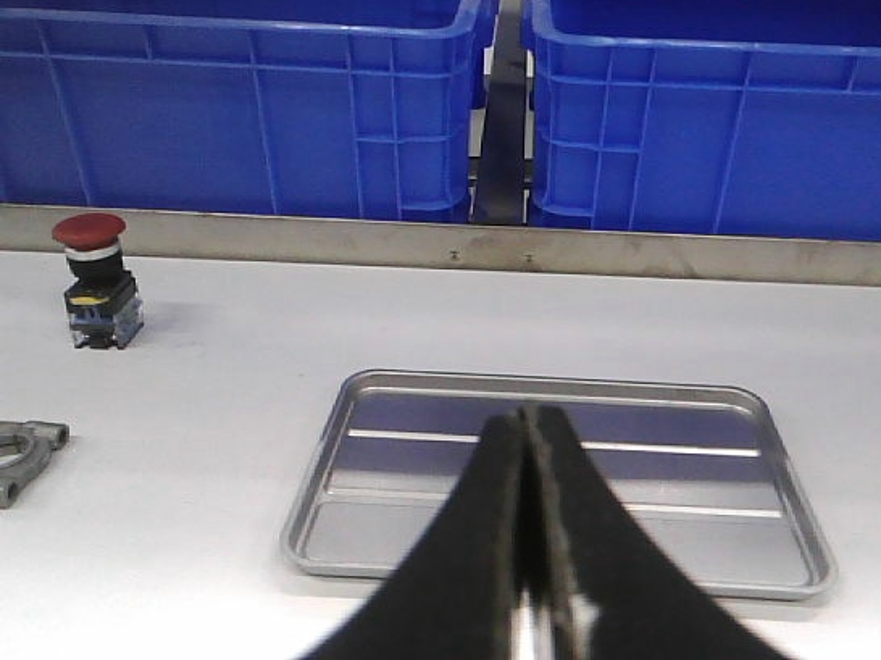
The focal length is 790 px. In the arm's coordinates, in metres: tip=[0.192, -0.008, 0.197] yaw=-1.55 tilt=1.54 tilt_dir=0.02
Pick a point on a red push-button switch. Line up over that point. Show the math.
Red push-button switch: pixel (96, 278)
Going straight down, the gripper lands: below the picture
Error right in the picture ≈ -0.244 m
Error up in the picture ≈ 0.332 m
Picture right, in the arm's axes = (cos(yaw), sin(yaw)) = (cos(-1.55), sin(-1.55)) = (0.021, -1.000)
Picture up, in the arm's axes = (-sin(yaw), cos(yaw)) = (1.000, 0.021)
Move = error right × picture right + error up × picture up = -0.244 × (0.021, -1.000) + 0.332 × (1.000, 0.021) = (0.327, 0.251) m
Goal = tip + move = (0.192, -0.008) + (0.327, 0.251) = (0.519, 0.243) m
Length of the move = √(0.327² + 0.251²) = 0.412 m
Lined up already (within 0.02 m)? 0.412 ≥ 0.02, so no
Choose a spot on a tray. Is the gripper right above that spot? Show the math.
Tray: pixel (678, 533)
Going straight down, the gripper lands: below the picture
Error right in the picture ≈ 0.079 m
Error up in the picture ≈ 0.193 m
Picture right, in the arm's axes = (cos(yaw), sin(yaw)) = (cos(-1.55), sin(-1.55)) = (0.021, -1.000)
Picture up, in the arm's axes = (-sin(yaw), cos(yaw)) = (1.000, 0.021)
Move = error right × picture right + error up × picture up = 0.079 × (0.021, -1.000) + 0.193 × (1.000, 0.021) = (0.195, -0.075) m
Goal = tip + move = (0.192, -0.008) + (0.195, -0.075) = (0.387, -0.083) m
Length of the move = √(0.195² + (-0.075)²) = 0.209 m
Lined up (within 0.02 m)? 0.209 ≥ 0.02, so no
